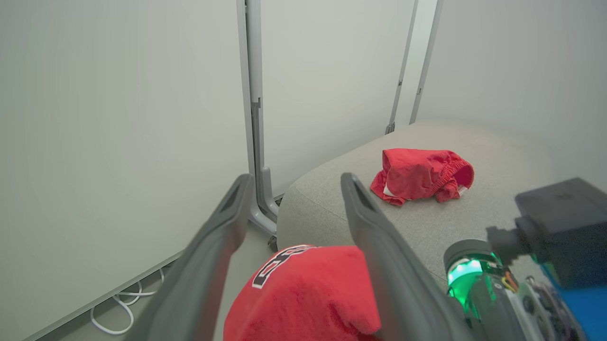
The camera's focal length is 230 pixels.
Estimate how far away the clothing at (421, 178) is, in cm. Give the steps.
Actual span ≈ 9.8 cm
Opposite edges: (421, 198), (423, 150)
Apparent span = √((423 − 421)² + (198 − 150)²) = 48 px
Distance from the camera = focal length × actual span ÷ apparent span = 230 × 9.8 ÷ 48 = 47.0 cm
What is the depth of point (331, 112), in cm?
106.7
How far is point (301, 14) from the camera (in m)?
0.750
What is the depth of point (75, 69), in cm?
41.0
